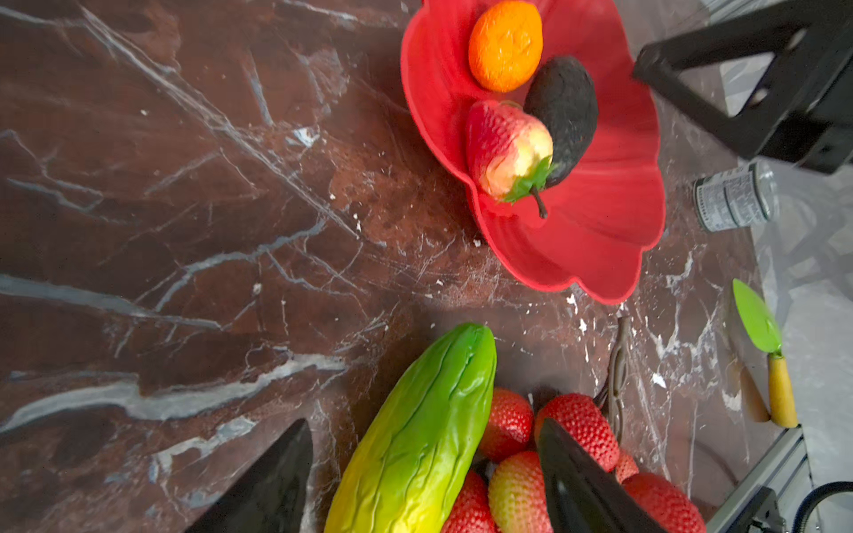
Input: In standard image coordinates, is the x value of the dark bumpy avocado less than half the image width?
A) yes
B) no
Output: B
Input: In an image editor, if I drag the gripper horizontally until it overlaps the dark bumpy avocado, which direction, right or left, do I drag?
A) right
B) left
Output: A
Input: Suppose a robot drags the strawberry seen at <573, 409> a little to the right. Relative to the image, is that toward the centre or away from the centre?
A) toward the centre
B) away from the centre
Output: B
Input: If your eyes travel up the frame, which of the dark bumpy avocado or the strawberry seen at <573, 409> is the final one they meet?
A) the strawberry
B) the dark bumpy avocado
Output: B
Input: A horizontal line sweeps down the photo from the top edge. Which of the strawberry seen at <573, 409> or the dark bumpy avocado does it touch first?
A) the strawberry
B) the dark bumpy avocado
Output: B
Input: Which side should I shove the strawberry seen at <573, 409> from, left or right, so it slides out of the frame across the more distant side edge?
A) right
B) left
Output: A
